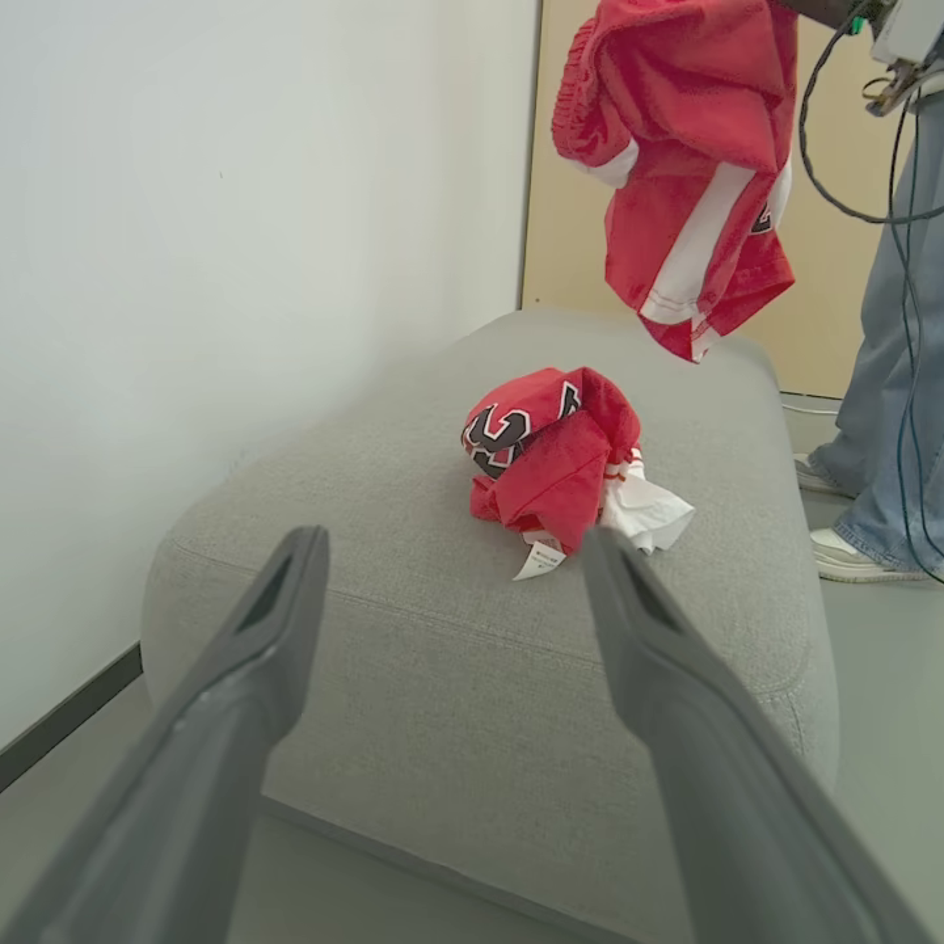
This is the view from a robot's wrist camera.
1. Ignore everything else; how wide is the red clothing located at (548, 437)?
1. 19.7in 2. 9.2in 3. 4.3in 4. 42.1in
3
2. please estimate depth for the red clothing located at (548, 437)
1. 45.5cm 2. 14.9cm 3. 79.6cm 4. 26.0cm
1
